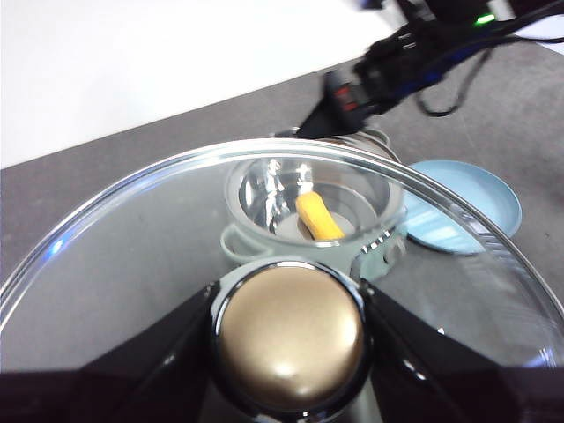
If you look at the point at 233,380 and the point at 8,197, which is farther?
the point at 8,197

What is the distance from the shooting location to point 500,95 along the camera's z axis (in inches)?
33.79

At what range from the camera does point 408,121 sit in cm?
81.9

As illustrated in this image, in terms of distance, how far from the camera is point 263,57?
92.1cm

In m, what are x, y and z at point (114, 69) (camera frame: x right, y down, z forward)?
(-0.338, -0.277, 0.779)

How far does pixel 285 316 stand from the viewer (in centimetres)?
10.0

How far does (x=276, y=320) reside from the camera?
9.9 cm

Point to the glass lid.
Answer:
(132, 263)

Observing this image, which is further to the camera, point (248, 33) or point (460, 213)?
point (248, 33)

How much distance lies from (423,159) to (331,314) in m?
0.685

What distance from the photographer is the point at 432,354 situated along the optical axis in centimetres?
8.4

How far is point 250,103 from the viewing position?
0.916 metres

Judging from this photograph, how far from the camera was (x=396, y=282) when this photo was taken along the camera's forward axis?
546 millimetres

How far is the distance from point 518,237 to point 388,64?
0.368 metres

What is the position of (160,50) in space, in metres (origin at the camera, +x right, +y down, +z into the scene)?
(-0.254, -0.322, 0.801)

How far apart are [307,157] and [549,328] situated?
0.128m

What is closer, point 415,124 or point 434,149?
point 434,149

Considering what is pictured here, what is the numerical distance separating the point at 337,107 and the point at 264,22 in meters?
0.546
